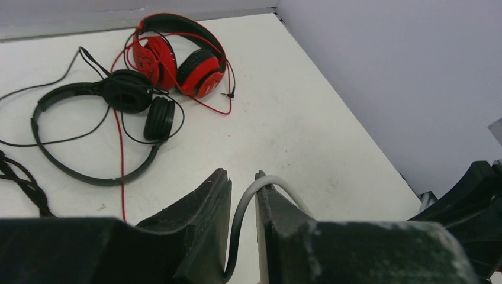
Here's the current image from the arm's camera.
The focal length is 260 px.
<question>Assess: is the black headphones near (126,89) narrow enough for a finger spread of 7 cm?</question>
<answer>No.</answer>
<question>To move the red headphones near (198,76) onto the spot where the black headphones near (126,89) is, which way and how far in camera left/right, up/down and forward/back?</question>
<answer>Left by 9.0 cm; down by 3.3 cm; back by 6.1 cm.</answer>
